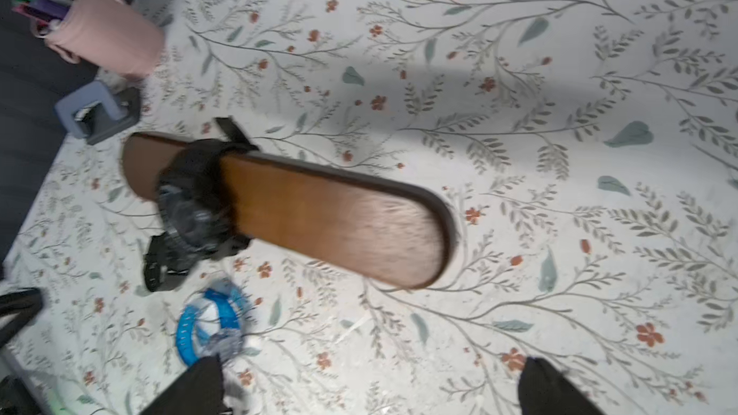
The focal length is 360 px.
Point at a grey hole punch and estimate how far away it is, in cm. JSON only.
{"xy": [114, 114], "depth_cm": 49.3}
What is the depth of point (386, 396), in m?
0.304
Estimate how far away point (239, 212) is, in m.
0.220
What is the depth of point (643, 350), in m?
0.249
